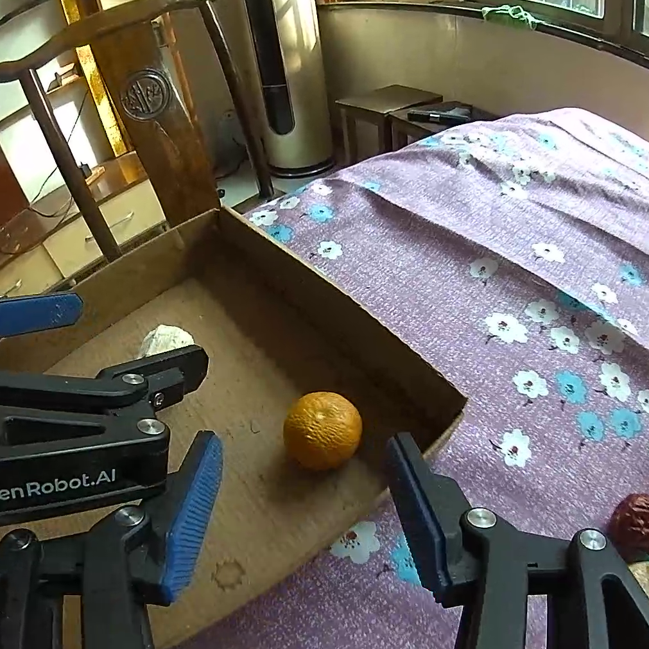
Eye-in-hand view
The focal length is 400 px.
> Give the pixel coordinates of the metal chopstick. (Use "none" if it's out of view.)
none
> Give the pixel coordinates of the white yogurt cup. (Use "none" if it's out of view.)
none
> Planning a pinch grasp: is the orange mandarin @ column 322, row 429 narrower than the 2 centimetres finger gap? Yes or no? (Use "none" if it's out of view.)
No
